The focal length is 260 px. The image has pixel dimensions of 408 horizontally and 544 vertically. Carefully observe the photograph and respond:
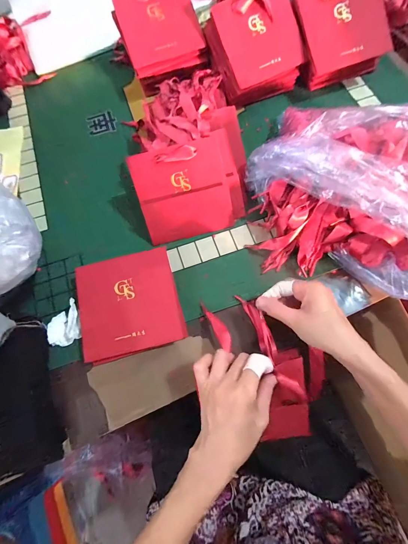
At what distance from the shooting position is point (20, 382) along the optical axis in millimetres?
400

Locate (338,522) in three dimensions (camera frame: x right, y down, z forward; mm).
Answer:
(181, 335, 352)

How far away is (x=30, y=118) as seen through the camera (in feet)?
1.73

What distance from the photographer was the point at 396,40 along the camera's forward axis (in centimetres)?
56.8

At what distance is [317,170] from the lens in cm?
35.3

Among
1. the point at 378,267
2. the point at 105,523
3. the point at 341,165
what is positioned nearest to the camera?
the point at 341,165

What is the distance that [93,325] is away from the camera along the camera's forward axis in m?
0.38

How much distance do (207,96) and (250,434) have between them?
0.50 meters

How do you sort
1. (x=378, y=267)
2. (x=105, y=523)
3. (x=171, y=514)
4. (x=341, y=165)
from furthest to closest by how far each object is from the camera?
(x=105, y=523)
(x=378, y=267)
(x=341, y=165)
(x=171, y=514)

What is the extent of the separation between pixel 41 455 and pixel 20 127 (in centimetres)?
58.5

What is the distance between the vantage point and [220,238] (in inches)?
17.28

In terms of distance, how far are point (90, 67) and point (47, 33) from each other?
0.17m

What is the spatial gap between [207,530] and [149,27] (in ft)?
2.72

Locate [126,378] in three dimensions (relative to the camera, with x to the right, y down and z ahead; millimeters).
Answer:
(-113, 156, 384)

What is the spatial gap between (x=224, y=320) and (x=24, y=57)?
2.267 feet

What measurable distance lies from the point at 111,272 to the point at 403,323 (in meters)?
0.46

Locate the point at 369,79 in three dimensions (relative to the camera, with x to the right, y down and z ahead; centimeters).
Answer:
(32.7, -38.1, 52.0)

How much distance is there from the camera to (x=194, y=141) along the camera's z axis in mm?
396

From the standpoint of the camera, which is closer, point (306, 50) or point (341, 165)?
point (341, 165)

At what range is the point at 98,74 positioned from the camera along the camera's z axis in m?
0.59

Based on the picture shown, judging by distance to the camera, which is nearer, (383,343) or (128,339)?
(128,339)

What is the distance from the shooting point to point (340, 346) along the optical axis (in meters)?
0.30
